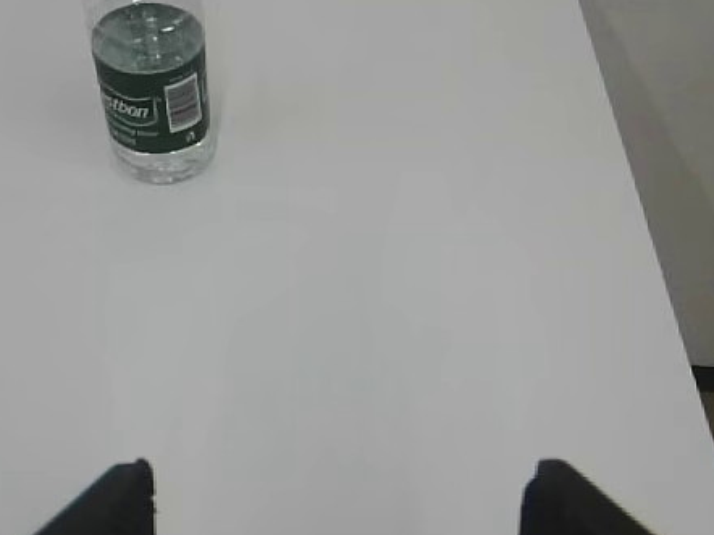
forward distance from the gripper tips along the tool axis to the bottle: 12.8 inches
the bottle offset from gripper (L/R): 3.4 inches to the left
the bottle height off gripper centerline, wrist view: 0.7 inches up
